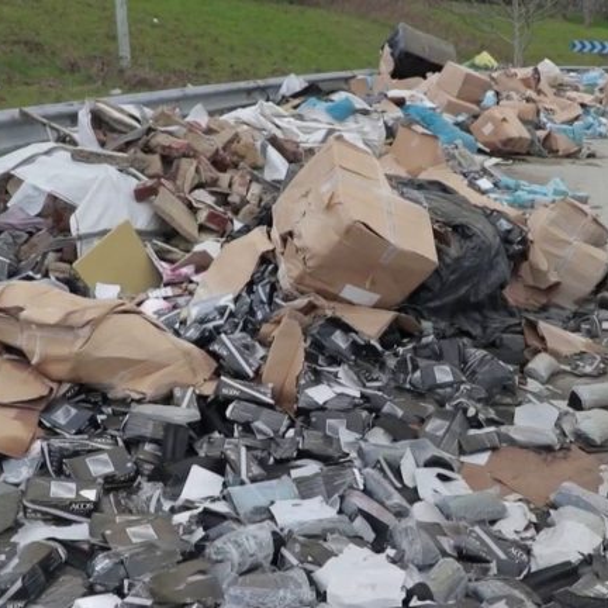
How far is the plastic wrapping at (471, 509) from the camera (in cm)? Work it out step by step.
Endpoints: (438, 509), (505, 505)
Real size ≈ 23.7 cm
Apparent size = √((505 - 438)² + (509 - 505)²) = 67 px
Focal length ≈ 900 px
Depth = focal length · real size / apparent size = 900 · 23.7 / 67 = 318.4 cm
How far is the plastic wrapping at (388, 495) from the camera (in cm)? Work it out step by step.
Endpoints: (361, 469), (407, 515)
Real size ≈ 23.7 cm
Apparent size = √((407 - 361)² + (515 - 469)²) = 65 px
Depth = focal length · real size / apparent size = 900 · 23.7 / 65 = 328.2 cm
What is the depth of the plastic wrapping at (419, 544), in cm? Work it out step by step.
Endpoints: (400, 520), (427, 568)
Real size ≈ 17.9 cm
Apparent size = √((427 - 400)² + (568 - 520)²) = 55 px
Depth = focal length · real size / apparent size = 900 · 17.9 / 55 = 292.9 cm
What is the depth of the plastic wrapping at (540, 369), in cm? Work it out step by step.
Endpoints: (553, 356), (531, 378)
Real size ≈ 15.6 cm
Apparent size = √((553 - 531)² + (378 - 356)²) = 31 px
Depth = focal length · real size / apparent size = 900 · 15.6 / 31 = 452.9 cm
